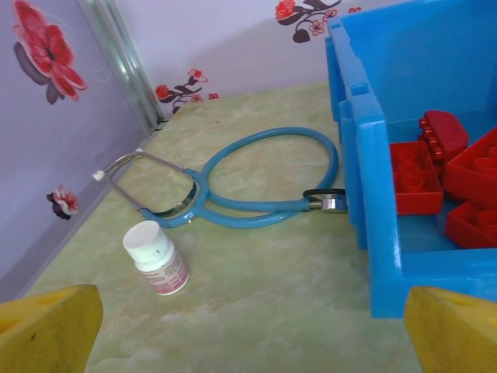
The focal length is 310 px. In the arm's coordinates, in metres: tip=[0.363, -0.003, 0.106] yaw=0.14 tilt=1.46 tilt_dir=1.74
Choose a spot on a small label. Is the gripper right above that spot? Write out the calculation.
Small label: pixel (169, 277)
Spot straight below the gripper: below the picture
Offset right in the picture ~ -0.076 m
Offset up in the picture ~ 0.071 m
Picture right, in the arm's axes = (cos(yaw), sin(yaw)) = (cos(0.14), sin(0.14)) = (0.990, 0.140)
Picture up, in the arm's axes = (-sin(yaw), cos(yaw)) = (-0.140, 0.990)
Move = offset right * picture right + offset up * picture up = -0.076 * (0.990, 0.140) + 0.071 * (-0.140, 0.990) = (-0.085, 0.060) m
New position = tip + move = (0.363, -0.003) + (-0.085, 0.060) = (0.278, 0.057) m
Length of the move = sqrt((-0.085)**2 + 0.060**2) = 0.104 m
Lined up (within 0.02 m)? 0.104 >= 0.02, so no
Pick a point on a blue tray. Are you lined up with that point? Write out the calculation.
Blue tray: pixel (404, 60)
Spot straight below the gripper: below the picture
Offset right in the picture ~ 0.137 m
Offset up in the picture ~ 0.233 m
Picture right, in the arm's axes = (cos(yaw), sin(yaw)) = (cos(0.14), sin(0.14)) = (0.990, 0.140)
Picture up, in the arm's axes = (-sin(yaw), cos(yaw)) = (-0.140, 0.990)
Move = offset right * picture right + offset up * picture up = 0.137 * (0.990, 0.140) + 0.233 * (-0.140, 0.990) = (0.103, 0.250) m
New position = tip + move = (0.363, -0.003) + (0.103, 0.250) = (0.466, 0.247) m
Length of the move = sqrt(0.103**2 + 0.250**2) = 0.270 m
Lined up (within 0.02 m)? 0.270 >= 0.02, so no
